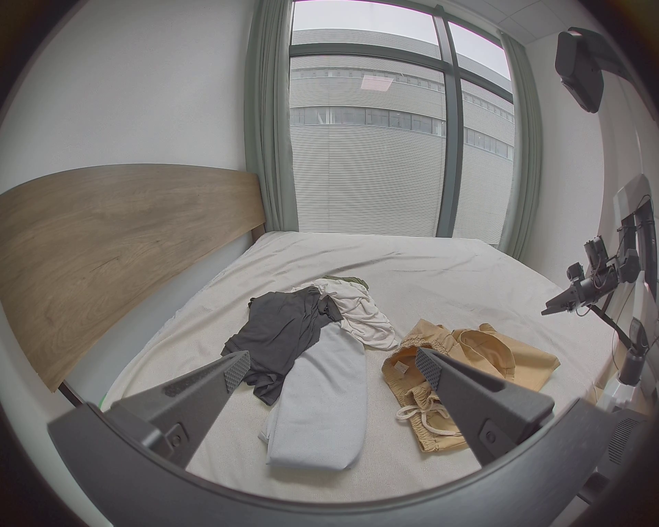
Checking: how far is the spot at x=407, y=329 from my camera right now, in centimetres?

45.9 cm

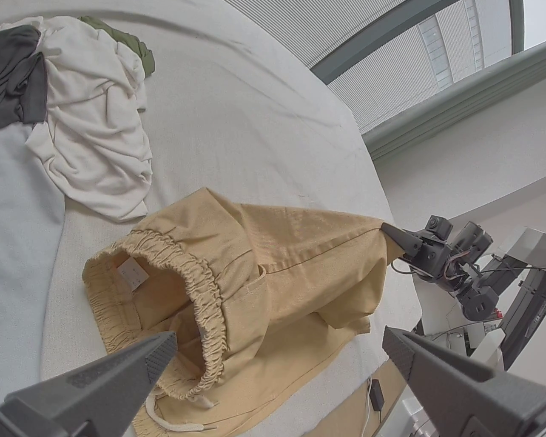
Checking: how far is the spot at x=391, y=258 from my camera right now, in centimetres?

29.5 cm

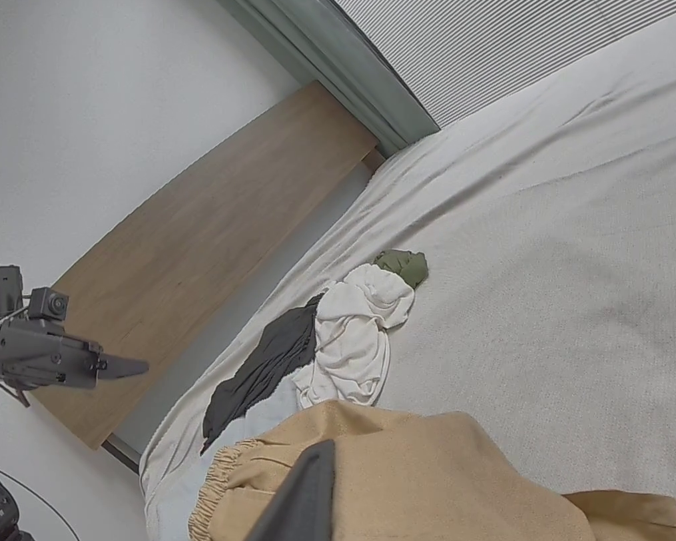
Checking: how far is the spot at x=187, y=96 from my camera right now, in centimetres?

112.8 cm

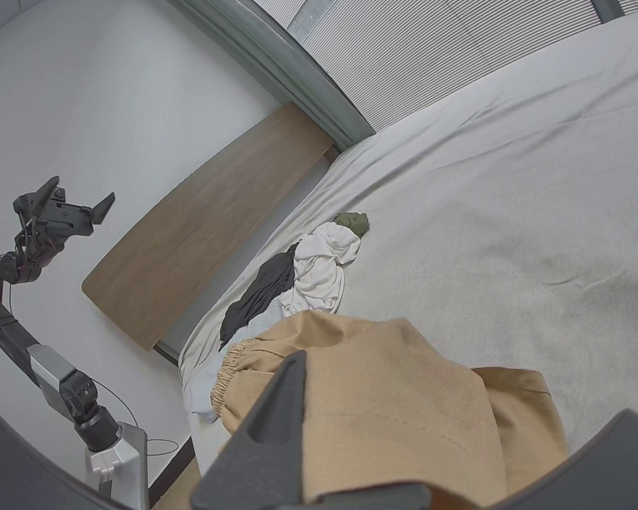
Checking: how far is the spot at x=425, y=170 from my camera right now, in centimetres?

49.6 cm

